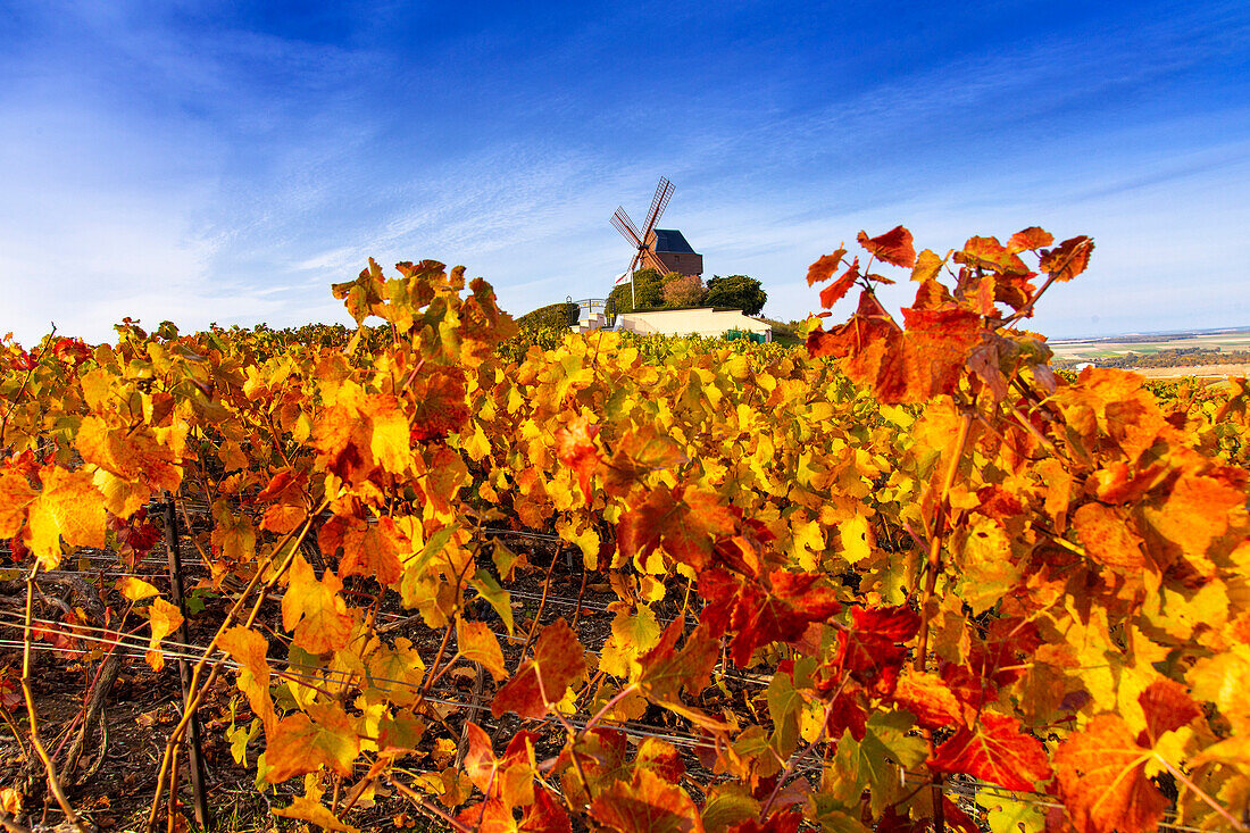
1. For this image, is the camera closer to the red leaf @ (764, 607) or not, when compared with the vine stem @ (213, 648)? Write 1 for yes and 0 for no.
1
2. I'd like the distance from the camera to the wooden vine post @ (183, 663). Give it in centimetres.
It's 164.5 centimetres away.
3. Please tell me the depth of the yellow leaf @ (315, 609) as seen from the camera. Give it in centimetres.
It's roughly 108.4 centimetres from the lens.
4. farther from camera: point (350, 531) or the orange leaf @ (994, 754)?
Point (350, 531) is further.
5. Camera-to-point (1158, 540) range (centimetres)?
Its depth is about 78.0 centimetres.
